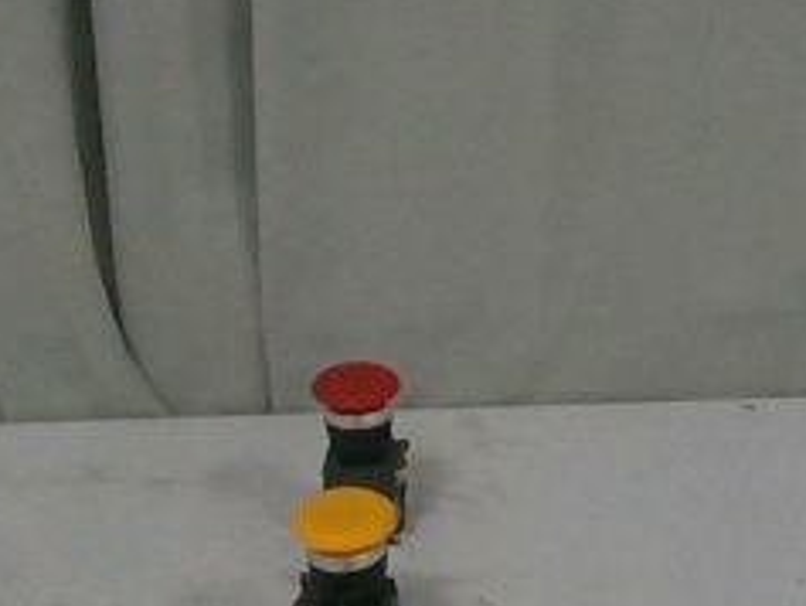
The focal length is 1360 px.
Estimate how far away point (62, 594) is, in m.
0.587
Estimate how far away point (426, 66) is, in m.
0.601
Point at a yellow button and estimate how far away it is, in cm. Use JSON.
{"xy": [341, 522], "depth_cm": 48.6}
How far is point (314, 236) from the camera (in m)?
0.647
